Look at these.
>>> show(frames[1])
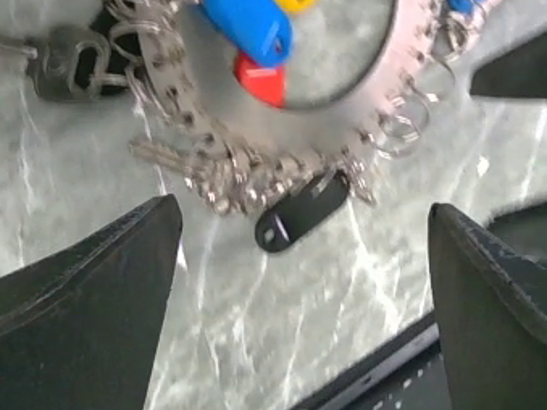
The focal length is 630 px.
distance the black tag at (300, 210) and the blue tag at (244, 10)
~92 millimetres
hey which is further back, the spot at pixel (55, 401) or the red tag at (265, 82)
The red tag at (265, 82)
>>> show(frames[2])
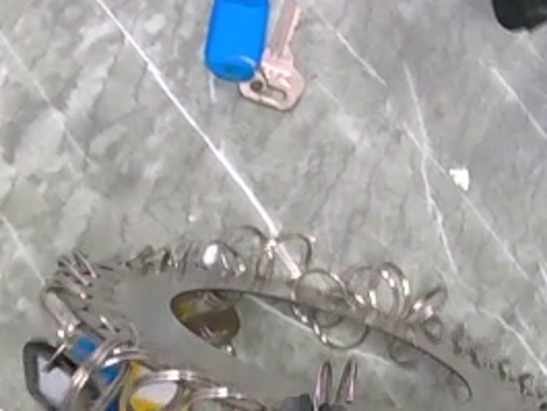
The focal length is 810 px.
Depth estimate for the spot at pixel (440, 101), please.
~340 millimetres
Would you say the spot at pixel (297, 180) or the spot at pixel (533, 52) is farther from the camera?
The spot at pixel (533, 52)
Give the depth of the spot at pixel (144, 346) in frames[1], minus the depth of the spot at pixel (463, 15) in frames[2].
-231 millimetres
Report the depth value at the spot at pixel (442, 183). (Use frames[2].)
~323 millimetres
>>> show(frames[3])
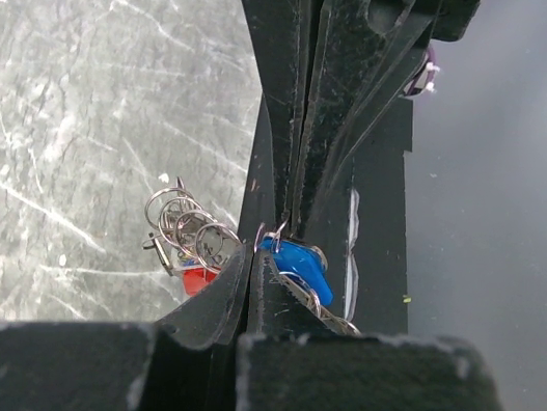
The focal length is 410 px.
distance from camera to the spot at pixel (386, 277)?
~353 millimetres
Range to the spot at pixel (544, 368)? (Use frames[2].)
~293 millimetres
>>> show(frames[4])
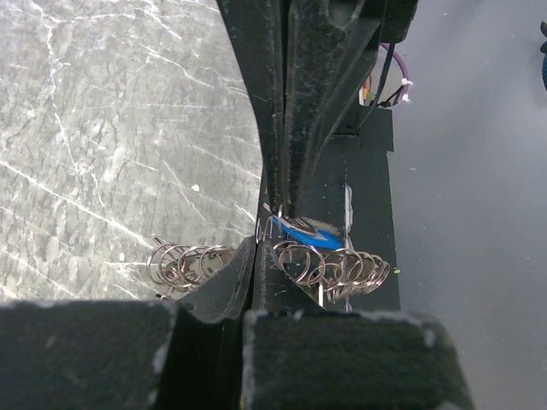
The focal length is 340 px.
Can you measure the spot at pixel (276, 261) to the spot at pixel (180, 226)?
~265 millimetres
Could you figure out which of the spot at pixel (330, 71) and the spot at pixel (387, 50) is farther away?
The spot at pixel (387, 50)
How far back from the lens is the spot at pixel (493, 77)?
~474 millimetres
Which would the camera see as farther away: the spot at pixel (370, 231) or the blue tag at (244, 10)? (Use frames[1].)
The spot at pixel (370, 231)
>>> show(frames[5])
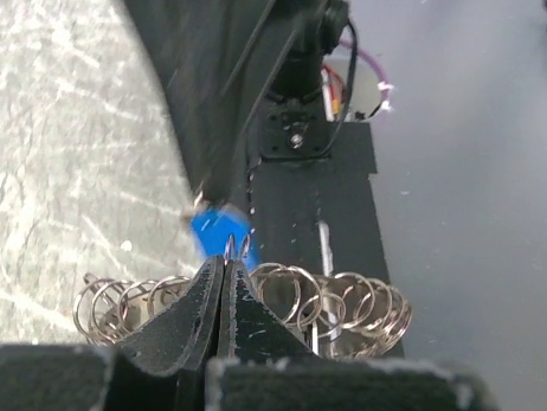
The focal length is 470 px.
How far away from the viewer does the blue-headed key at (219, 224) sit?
~164 millimetres
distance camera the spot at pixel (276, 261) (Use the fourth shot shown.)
~116 millimetres
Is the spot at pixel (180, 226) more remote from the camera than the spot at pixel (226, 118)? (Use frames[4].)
No
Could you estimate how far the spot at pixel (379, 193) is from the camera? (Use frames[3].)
~384 millimetres
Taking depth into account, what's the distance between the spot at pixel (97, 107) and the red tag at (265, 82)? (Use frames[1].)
~62 millimetres
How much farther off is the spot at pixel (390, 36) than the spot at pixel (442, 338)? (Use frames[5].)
~198 millimetres
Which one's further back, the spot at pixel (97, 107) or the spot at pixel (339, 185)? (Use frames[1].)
The spot at pixel (339, 185)
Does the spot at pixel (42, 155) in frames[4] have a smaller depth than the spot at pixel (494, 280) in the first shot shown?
No
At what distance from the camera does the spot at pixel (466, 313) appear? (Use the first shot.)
~111 millimetres
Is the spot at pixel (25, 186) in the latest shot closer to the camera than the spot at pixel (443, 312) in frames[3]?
No
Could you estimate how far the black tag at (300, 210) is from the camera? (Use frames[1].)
~267 millimetres
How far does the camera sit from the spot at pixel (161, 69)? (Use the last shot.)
~139 millimetres
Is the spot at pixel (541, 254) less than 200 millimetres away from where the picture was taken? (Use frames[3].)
No
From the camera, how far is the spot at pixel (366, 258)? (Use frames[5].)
~401 millimetres
